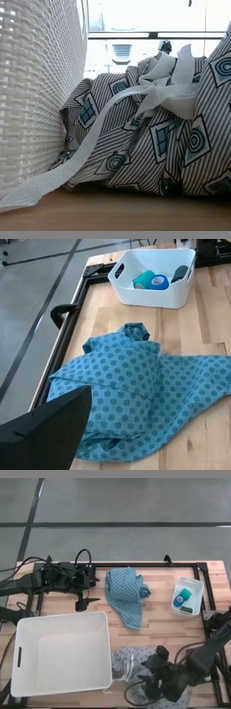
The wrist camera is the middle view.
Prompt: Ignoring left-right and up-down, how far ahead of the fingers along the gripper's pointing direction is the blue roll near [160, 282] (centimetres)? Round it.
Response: 42 centimetres from the fingertips.

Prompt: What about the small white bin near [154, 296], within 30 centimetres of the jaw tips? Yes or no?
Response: No

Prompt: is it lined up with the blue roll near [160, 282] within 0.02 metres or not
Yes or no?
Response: No

